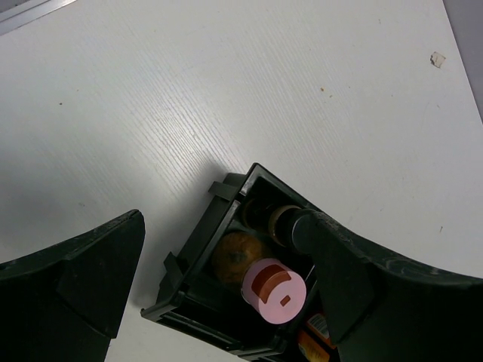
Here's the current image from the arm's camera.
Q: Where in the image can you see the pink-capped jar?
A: x=273, y=291
